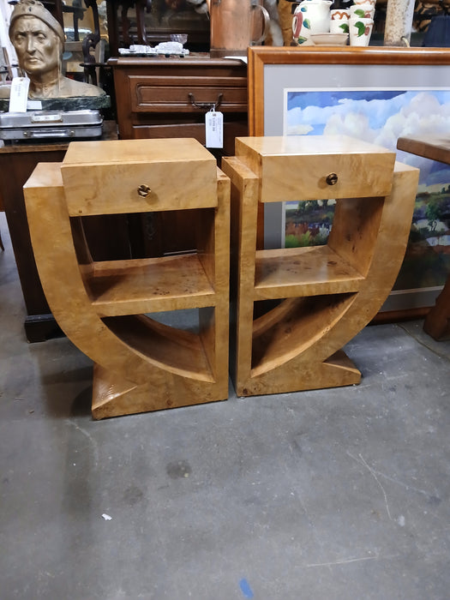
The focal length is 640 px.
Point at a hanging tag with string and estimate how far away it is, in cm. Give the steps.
Location: (214, 129)
Edges: (213, 105), (214, 147)
Apparent size = sqrt((214 - 213)^2 + (147 - 105)^2) = 42 px
Physical size ≈ 12.6 cm
Depth = focal length * physical size / apparent size = 640 * 12.6 / 42 = 192.0 cm
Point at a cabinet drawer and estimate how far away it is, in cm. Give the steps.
Location: (316, 166)
Edges: (236, 154), (392, 173)
Apparent size = sqrt((392 - 236)^2 + (173 - 154)^2) = 157 px
Physical size ≈ 36.2 cm
Depth = focal length * physical size / apparent size = 640 * 36.2 / 157 = 147.6 cm
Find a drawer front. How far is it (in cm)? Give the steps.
Location: (138, 177)
Edges: (63, 178), (215, 175)
Apparent size = sqrt((215 - 63)^2 + (178 - 175)^2) = 152 px
Physical size ≈ 33.2 cm
Depth = focal length * physical size / apparent size = 640 * 33.2 / 152 = 139.8 cm
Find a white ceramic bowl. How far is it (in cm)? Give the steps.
Location: (329, 39)
Edges: (311, 39), (347, 39)
Apparent size = 347 - 311 = 36 px
Physical size ≈ 10.7 cm
Depth = focal length * physical size / apparent size = 640 * 10.7 / 36 = 190.2 cm
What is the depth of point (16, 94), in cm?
177.5
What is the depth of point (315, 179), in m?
1.462
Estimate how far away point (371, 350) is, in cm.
194.5
